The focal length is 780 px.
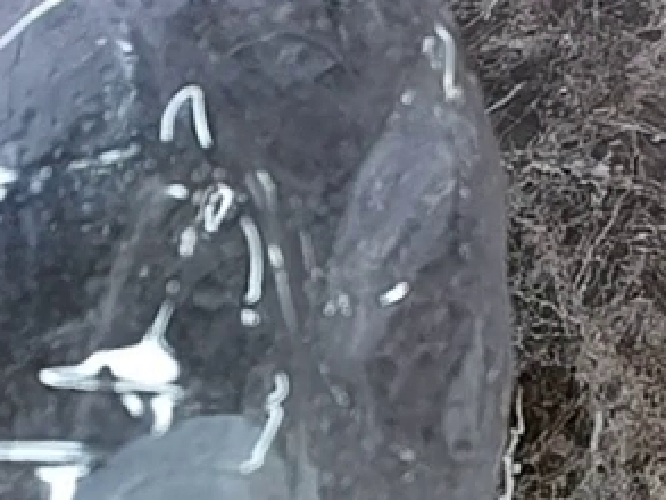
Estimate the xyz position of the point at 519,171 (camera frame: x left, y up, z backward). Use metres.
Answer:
(-0.099, 0.042, -0.408)

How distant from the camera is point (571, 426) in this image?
294 mm

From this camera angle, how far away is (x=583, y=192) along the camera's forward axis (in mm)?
383

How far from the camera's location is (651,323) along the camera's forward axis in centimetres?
31.5

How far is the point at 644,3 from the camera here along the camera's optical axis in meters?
0.49

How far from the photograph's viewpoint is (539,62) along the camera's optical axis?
18.67 inches

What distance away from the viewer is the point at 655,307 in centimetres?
32.0

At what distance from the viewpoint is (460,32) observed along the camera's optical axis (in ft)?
1.73

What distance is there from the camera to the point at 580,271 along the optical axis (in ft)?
1.14

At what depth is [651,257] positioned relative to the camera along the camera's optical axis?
340mm
